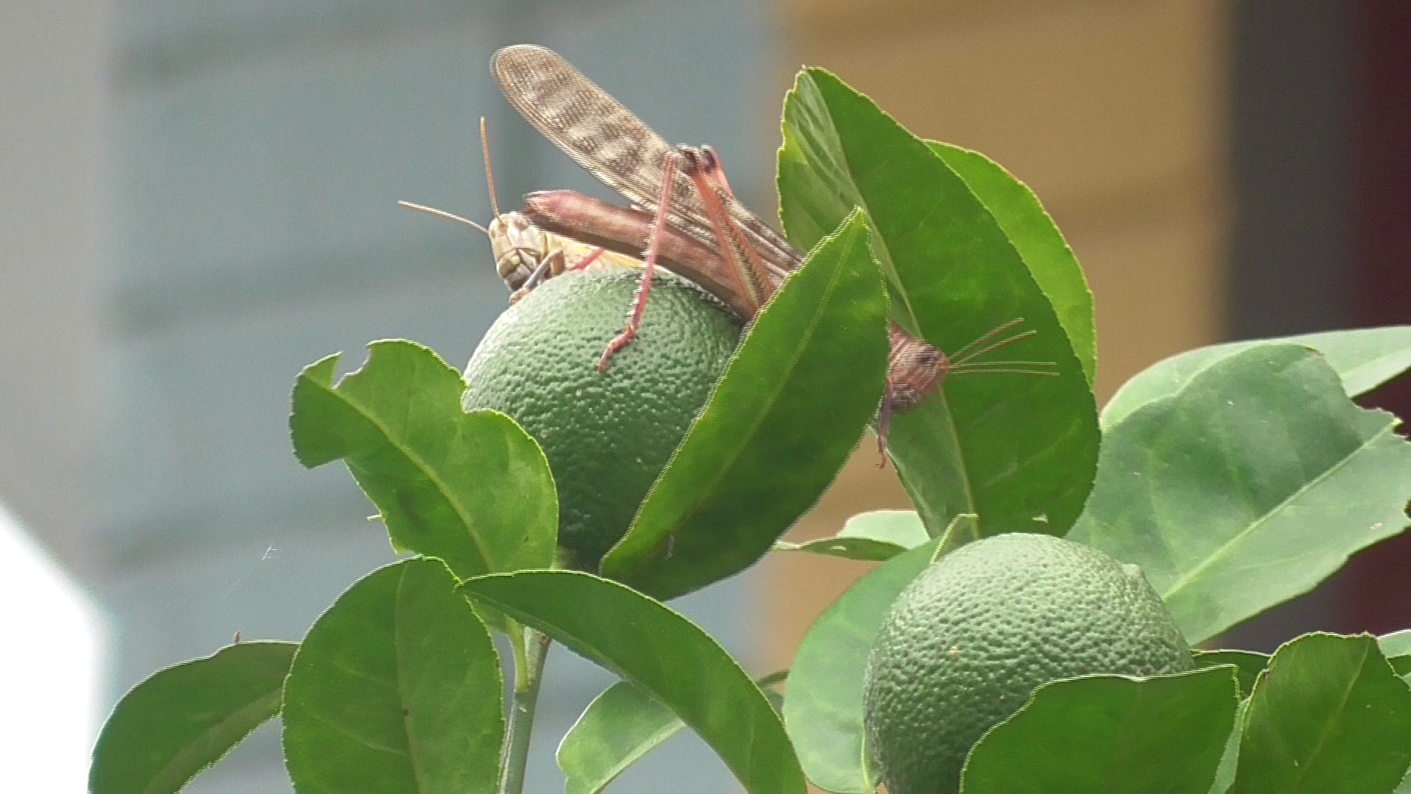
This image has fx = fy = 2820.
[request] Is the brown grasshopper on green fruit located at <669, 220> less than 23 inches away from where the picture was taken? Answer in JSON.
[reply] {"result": true}
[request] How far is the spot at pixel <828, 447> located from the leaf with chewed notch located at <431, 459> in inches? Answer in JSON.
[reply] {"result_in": 1.9}
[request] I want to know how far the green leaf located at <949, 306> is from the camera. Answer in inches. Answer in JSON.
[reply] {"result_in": 14.1}
